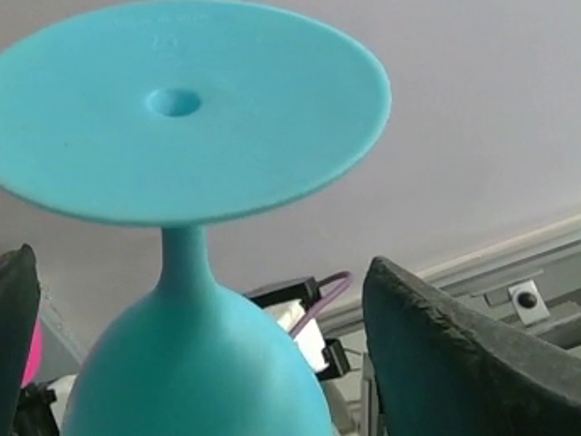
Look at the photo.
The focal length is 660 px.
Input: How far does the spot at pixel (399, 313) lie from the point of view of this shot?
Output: Around 4.5in
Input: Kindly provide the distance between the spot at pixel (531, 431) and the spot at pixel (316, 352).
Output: Around 20.9in
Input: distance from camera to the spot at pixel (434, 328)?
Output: Around 4.0in
